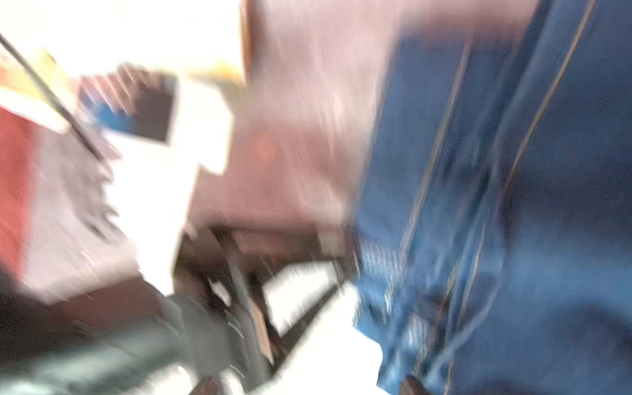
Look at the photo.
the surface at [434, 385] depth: 20.2 cm.
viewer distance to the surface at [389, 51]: 23.2 cm.
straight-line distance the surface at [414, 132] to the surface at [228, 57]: 16.2 cm.
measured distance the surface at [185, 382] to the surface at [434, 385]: 23.0 cm.
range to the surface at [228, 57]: 26.3 cm.
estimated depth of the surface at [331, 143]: 24.7 cm.
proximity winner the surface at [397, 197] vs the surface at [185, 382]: The surface at [397, 197].
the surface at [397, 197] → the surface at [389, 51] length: 10.0 cm.
